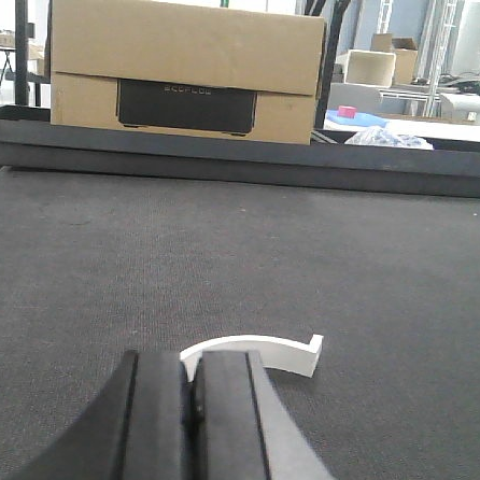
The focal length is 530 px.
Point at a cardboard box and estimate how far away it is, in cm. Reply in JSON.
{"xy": [216, 72], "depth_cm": 91.1}
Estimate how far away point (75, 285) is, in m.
0.516
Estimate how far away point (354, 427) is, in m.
0.349
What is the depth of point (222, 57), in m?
0.905
